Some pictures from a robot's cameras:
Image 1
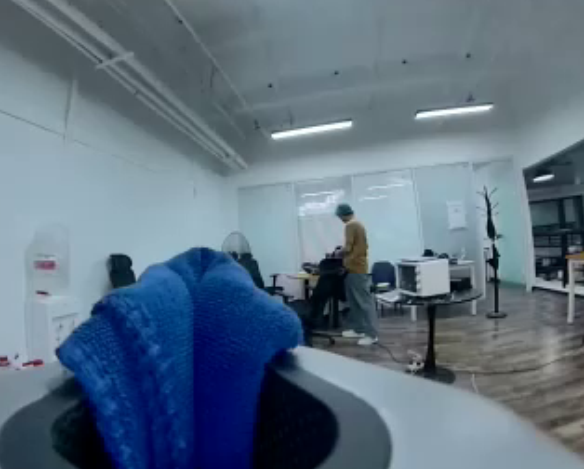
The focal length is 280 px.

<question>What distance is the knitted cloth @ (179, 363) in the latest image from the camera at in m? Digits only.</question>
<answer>0.08</answer>
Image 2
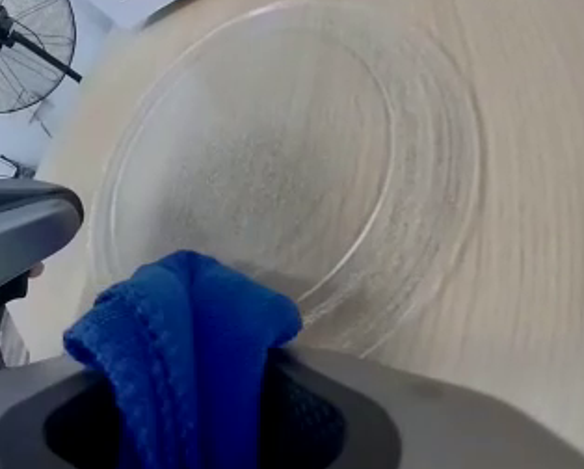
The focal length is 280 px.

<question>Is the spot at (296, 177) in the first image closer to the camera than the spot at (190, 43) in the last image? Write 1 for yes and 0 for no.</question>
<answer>0</answer>
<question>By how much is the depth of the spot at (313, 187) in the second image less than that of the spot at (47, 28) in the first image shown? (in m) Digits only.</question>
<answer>1.27</answer>
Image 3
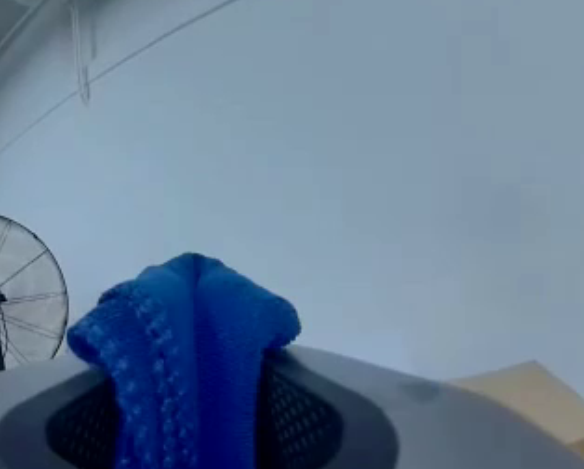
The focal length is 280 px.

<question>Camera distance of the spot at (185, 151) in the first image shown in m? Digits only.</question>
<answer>3.70</answer>
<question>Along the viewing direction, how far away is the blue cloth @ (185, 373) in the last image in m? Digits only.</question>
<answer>0.08</answer>
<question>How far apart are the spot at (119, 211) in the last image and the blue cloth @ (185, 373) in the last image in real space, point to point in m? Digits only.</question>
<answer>1.22</answer>
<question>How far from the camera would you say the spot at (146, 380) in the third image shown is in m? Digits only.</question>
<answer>0.07</answer>
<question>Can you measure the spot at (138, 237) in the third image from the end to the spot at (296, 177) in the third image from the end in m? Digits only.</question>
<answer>3.04</answer>
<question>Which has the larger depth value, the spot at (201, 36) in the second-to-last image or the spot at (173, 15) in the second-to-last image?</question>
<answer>spot at (173, 15) in the second-to-last image</answer>
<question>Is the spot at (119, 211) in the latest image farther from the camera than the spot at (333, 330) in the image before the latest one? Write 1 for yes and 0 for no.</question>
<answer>1</answer>
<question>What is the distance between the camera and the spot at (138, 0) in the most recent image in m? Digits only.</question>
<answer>1.06</answer>
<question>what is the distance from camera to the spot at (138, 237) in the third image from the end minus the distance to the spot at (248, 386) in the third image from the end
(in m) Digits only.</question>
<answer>2.55</answer>
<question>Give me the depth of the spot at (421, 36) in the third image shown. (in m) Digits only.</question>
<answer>0.82</answer>
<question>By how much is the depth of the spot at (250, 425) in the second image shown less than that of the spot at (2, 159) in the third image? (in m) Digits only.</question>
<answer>1.22</answer>
